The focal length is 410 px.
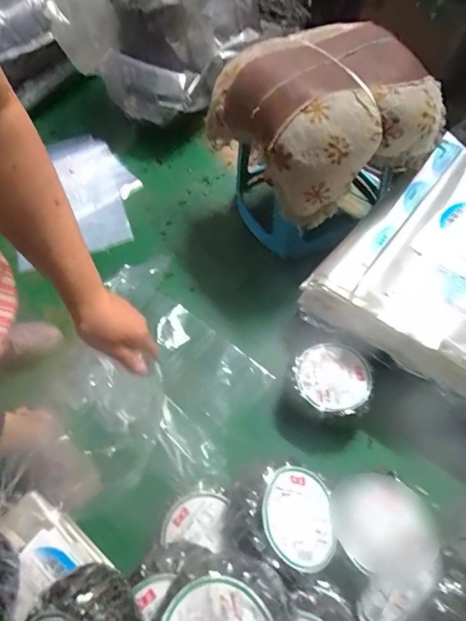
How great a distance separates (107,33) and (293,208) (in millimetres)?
866

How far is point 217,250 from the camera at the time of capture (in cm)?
118.3

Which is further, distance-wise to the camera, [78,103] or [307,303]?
[78,103]

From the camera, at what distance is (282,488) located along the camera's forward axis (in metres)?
0.67

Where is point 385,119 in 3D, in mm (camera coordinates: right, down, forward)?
(306, -383, 820)

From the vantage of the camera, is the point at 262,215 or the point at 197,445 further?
the point at 262,215

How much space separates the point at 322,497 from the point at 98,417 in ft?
1.55

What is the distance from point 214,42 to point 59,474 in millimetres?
1292

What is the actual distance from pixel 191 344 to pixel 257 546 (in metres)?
0.49

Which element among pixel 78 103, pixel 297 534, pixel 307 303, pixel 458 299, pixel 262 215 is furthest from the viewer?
pixel 78 103

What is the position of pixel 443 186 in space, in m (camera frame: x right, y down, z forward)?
(0.516, -0.305, 1.002)

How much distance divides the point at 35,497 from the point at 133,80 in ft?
3.85

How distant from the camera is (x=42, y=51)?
125.6 centimetres

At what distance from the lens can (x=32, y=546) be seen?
0.74 m

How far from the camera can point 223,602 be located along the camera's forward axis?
510 millimetres

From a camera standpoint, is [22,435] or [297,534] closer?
[297,534]

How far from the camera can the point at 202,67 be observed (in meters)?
1.28

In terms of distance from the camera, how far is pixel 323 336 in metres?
0.99

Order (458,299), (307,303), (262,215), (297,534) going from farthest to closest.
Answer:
(262,215) > (307,303) > (458,299) > (297,534)

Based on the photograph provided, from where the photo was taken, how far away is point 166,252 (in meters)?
1.16

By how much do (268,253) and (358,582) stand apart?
30.56 inches

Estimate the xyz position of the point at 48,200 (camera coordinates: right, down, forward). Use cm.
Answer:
(-17.0, -10.1, 37.4)

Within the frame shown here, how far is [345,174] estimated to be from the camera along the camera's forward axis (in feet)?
2.69
